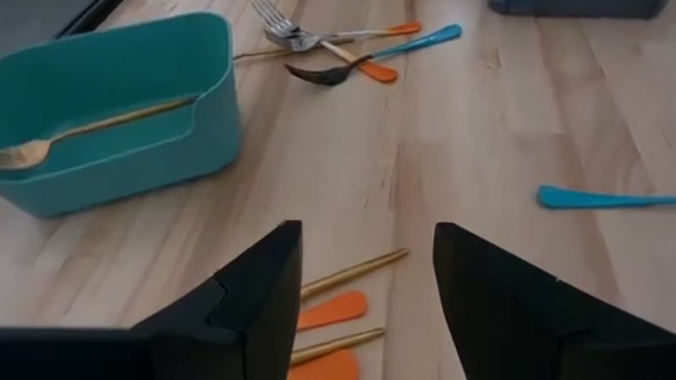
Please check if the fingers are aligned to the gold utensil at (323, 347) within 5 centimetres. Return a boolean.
false
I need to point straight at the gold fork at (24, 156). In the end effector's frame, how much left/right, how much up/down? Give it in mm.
left by 237 millimetres, down by 49 millimetres
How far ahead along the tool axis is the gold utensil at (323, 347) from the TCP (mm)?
about 115 millimetres
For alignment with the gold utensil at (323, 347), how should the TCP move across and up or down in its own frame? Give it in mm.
left by 17 millimetres, down by 132 millimetres
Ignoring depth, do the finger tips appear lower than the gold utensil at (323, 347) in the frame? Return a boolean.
false
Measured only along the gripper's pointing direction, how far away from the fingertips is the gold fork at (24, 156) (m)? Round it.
about 0.21 metres
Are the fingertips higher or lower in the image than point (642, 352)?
higher
